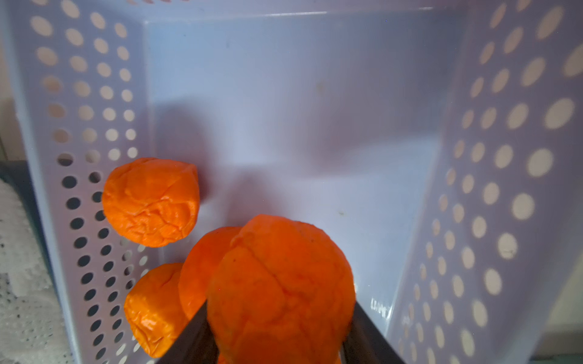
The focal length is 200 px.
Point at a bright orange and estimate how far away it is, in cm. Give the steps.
Location: (150, 188)
Edge pixels: (103, 193), (198, 209)
Size in pixels = √((198 - 103)² + (209 - 193)²) = 96 px
Real size ≈ 6.5 cm
Distance = focal length · real size / size in pixels = 200 · 6.5 / 96 = 13.5 cm
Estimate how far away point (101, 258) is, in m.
0.172
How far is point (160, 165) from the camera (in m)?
0.151
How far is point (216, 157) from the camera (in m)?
0.177
